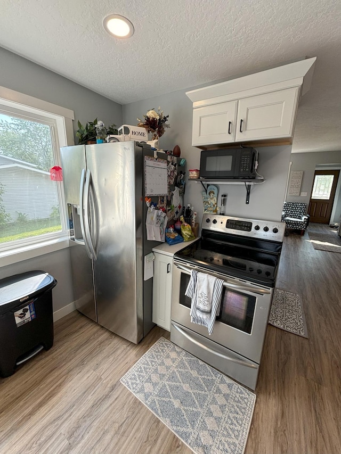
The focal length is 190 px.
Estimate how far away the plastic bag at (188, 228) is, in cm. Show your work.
Edges: (181, 215), (190, 240)
Real size ≈ 28.8 cm
Apparent size = √((190 - 181)² + (240 - 215)²) = 27 px
Distance = focal length × real size / apparent size = 190 × 28.8 / 27 = 202.7 cm
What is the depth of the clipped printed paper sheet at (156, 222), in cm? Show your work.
Edges: (158, 209), (153, 241)
Real size ≈ 29.4 cm
Apparent size = √((158 - 153)² + (241 - 209)²) = 32 px
Distance = focal length × real size / apparent size = 190 × 29.4 / 32 = 174.6 cm
